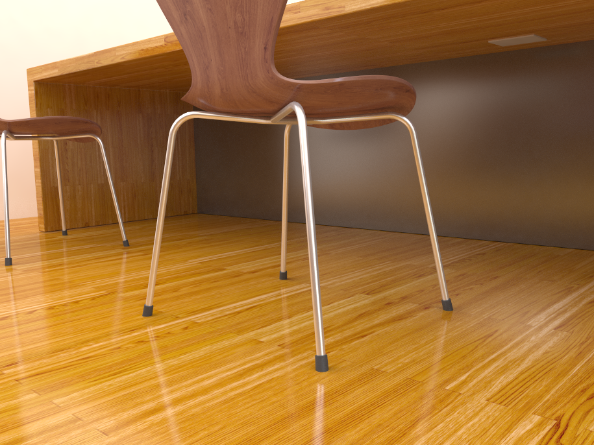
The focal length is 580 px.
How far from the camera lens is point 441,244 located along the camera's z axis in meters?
1.71

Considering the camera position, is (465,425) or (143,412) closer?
(465,425)

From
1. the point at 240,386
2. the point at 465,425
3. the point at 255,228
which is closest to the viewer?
the point at 465,425

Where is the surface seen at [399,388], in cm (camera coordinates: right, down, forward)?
(13, 20, 71)

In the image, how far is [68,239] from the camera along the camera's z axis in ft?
6.47

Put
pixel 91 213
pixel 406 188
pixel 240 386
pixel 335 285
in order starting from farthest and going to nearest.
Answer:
pixel 91 213 → pixel 406 188 → pixel 335 285 → pixel 240 386

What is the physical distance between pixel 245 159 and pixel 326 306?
1.45 metres

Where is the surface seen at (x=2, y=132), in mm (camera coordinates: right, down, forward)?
(-854, -262, 1659)

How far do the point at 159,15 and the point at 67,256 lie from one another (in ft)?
6.32

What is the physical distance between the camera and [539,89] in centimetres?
161

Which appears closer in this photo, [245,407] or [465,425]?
[465,425]

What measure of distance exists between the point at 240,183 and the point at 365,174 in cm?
65

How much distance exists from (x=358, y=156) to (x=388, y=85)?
1.17 m

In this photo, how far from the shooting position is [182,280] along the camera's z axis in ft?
4.33

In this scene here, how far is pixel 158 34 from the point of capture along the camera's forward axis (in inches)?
123

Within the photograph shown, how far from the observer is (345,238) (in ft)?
6.13

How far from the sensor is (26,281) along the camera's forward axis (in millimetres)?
1339

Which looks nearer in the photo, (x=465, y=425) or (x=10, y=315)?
(x=465, y=425)

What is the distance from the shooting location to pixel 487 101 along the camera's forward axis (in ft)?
5.62

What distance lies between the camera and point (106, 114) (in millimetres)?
2312

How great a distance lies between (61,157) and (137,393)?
5.56 ft

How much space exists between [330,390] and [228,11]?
0.55m

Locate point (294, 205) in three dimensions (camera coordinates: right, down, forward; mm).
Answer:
(-10, -68, 2278)
